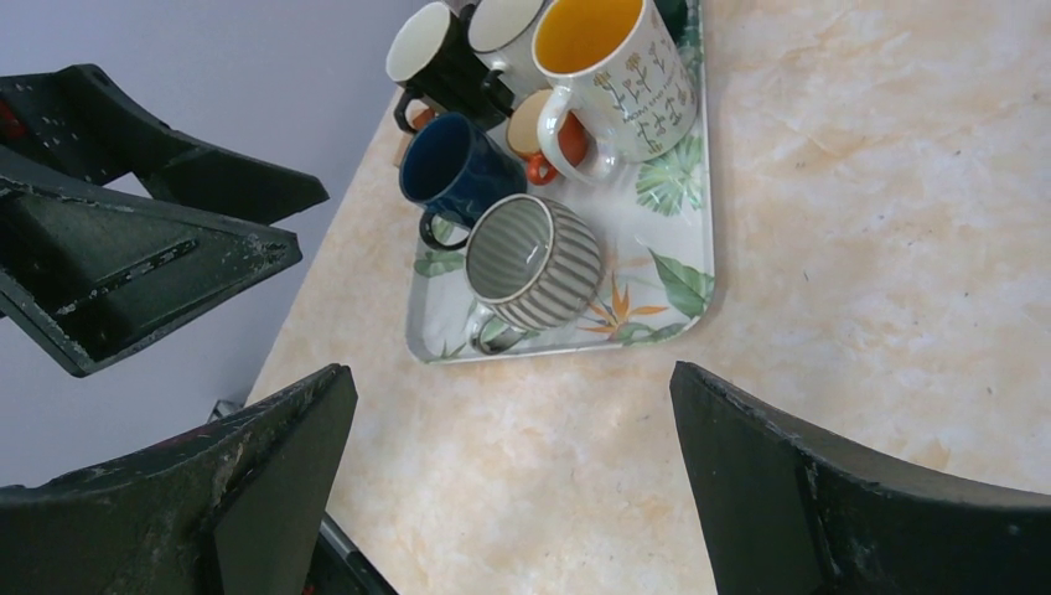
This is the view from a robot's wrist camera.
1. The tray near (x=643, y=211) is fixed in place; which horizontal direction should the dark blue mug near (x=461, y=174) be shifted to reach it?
right
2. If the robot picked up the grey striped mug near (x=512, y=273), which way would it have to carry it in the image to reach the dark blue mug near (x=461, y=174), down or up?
up
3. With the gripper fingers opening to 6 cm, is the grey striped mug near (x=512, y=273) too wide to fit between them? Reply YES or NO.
YES
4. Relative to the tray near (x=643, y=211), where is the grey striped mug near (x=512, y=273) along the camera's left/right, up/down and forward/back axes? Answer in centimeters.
left: 10.6 cm, down: 5.0 cm and back: 0.8 cm
